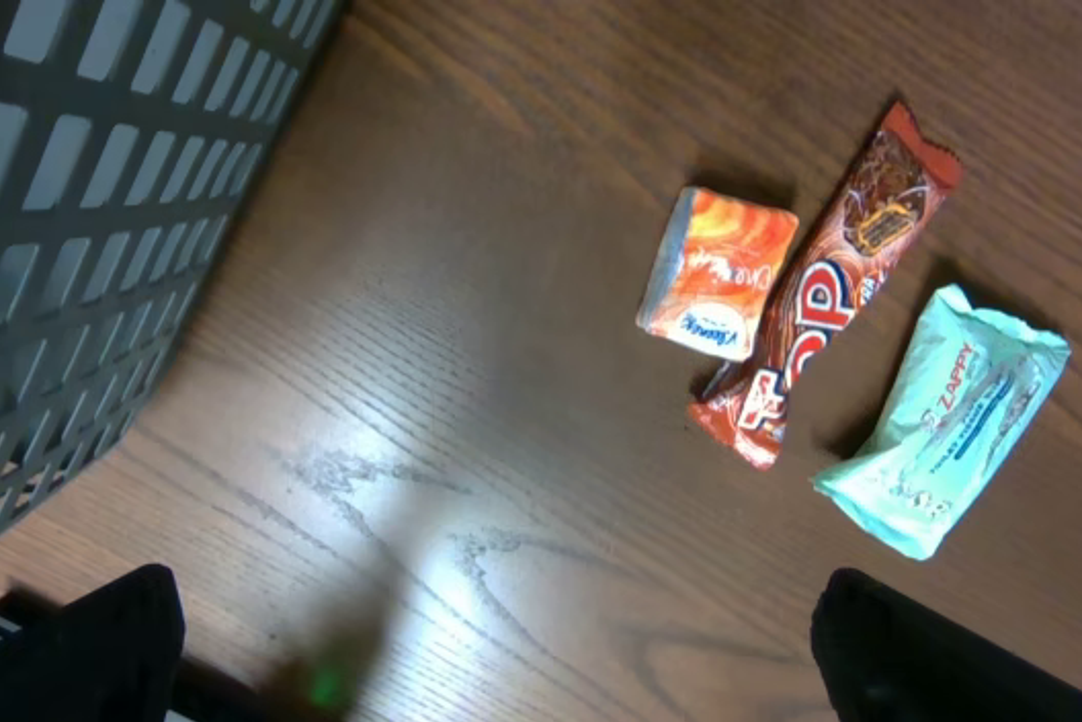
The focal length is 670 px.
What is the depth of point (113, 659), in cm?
8.4
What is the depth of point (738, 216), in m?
0.307
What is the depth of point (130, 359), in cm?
29.9
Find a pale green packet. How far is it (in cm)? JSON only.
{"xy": [982, 366], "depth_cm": 30.8}
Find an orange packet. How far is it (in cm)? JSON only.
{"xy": [726, 238], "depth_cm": 30.9}
